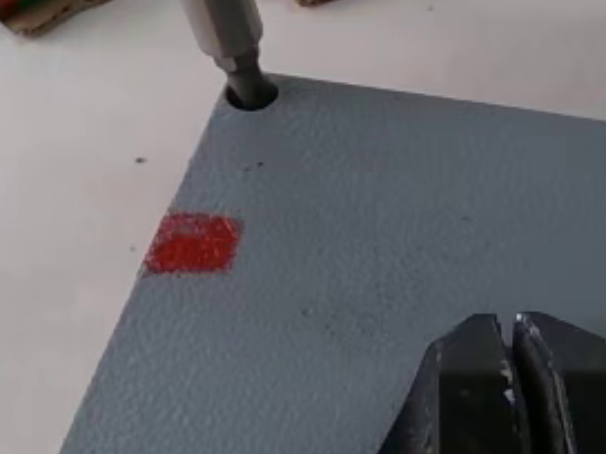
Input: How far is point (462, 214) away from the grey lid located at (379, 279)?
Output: 1.5 cm.
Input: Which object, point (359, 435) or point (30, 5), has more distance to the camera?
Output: Point (30, 5).
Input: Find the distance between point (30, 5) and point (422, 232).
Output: 15.7 cm.
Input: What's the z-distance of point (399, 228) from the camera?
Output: 11.2 cm.
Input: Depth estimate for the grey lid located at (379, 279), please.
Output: 10.7 cm.
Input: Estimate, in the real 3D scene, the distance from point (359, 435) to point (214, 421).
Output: 1.6 cm.
